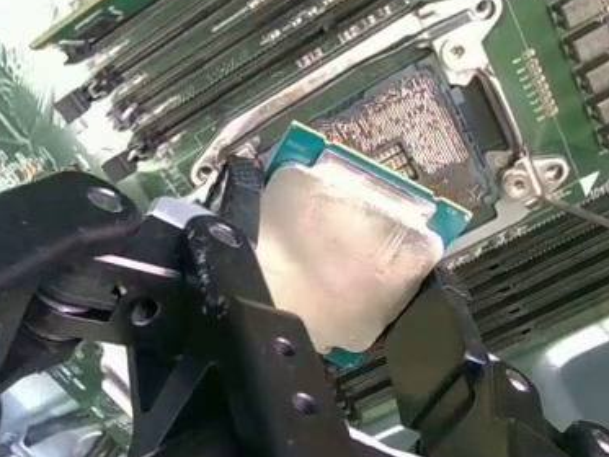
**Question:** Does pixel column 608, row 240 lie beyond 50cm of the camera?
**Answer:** no

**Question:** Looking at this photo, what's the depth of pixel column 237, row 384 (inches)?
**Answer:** about 3.1in

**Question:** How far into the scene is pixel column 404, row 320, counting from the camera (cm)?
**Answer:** about 15.0cm

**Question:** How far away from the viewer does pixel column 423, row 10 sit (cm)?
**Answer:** about 18.2cm

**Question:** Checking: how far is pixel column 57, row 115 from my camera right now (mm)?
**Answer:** about 196mm

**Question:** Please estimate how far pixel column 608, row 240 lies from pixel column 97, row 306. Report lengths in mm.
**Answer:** about 177mm

